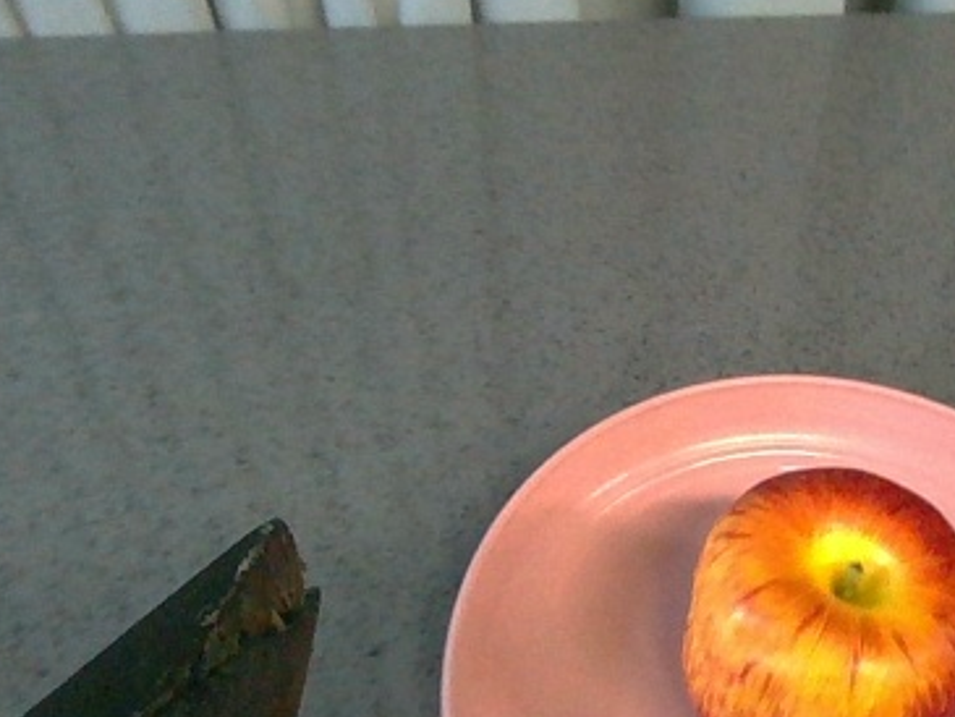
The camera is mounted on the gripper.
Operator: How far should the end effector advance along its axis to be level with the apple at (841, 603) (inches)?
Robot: Still 3.5 in.
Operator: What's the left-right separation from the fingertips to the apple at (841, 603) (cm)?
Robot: It's 3.8 cm right.
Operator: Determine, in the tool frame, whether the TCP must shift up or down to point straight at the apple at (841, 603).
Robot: Move the gripper down.
